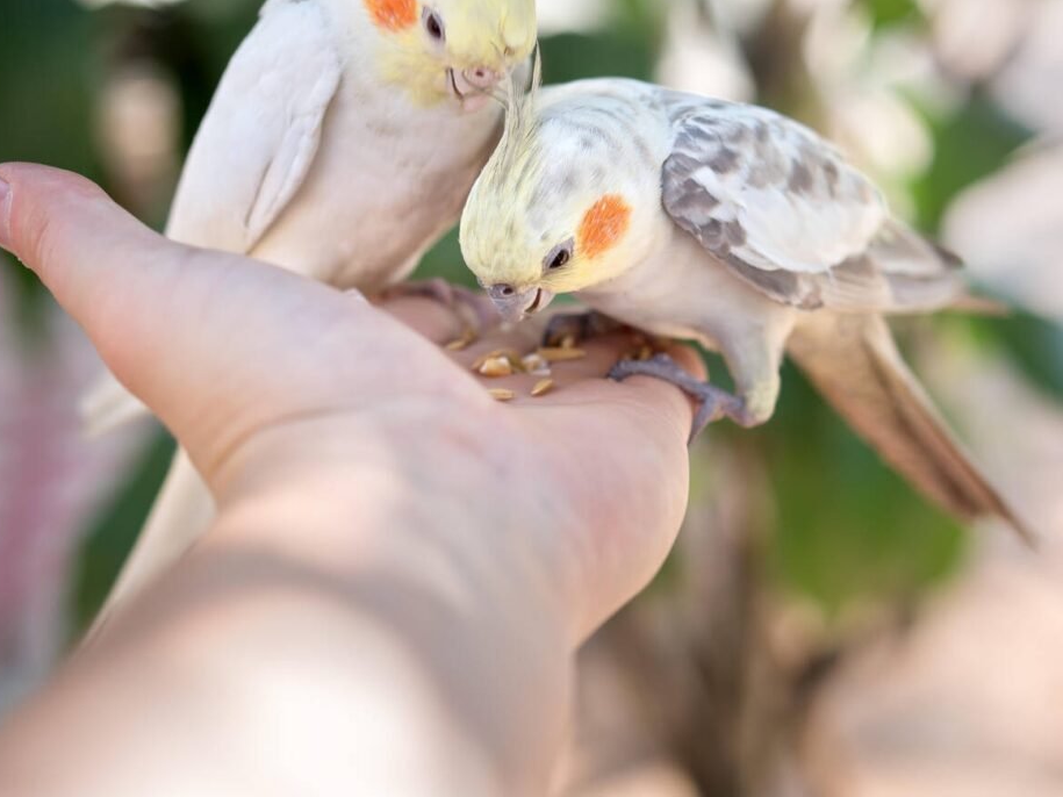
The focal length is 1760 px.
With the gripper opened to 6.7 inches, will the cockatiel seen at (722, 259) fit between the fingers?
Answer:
Yes.
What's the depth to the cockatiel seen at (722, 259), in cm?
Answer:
48.8 centimeters.
